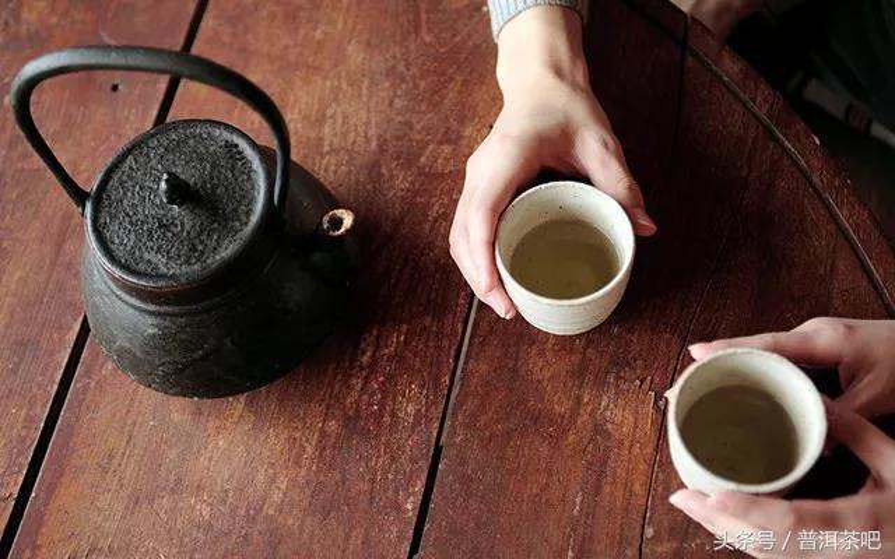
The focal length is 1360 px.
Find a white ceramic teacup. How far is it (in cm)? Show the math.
Position in the image: (755, 378)
Edge pixels: (666, 421), (822, 407)
Size in pixels = sqrt((822 - 666)^2 + (421 - 407)^2) = 157 px
True size: about 7.6 cm
Distance from the camera = focal length * true size / size in pixels = 1360 * 7.6 / 157 = 65.8 cm
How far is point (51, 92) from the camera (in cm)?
89.7
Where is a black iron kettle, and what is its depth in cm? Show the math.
Position in the image: (202, 239)
Edge pixels: (87, 46), (280, 373)
Size in pixels = sqrt((280 - 87)^2 + (373 - 46)^2) = 380 px
True size: about 19.9 cm
Distance from the camera = focal length * true size / size in pixels = 1360 * 19.9 / 380 = 71.2 cm
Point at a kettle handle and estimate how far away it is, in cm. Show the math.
Position in the image: (148, 66)
Edge pixels: (14, 83), (280, 113)
Size in pixels = sqrt((280 - 14)^2 + (113 - 83)^2) = 268 px
True size: about 12.6 cm
Distance from the camera = focal length * true size / size in pixels = 1360 * 12.6 / 268 = 63.9 cm
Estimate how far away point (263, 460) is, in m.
0.766
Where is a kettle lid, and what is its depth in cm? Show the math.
Position in the image: (178, 204)
Edge pixels: (98, 255), (259, 153)
Size in pixels = sqrt((259 - 98)^2 + (255 - 153)^2) = 191 px
True size: about 9.8 cm
Distance from the camera = focal length * true size / size in pixels = 1360 * 9.8 / 191 = 69.8 cm
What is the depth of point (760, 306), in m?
0.769
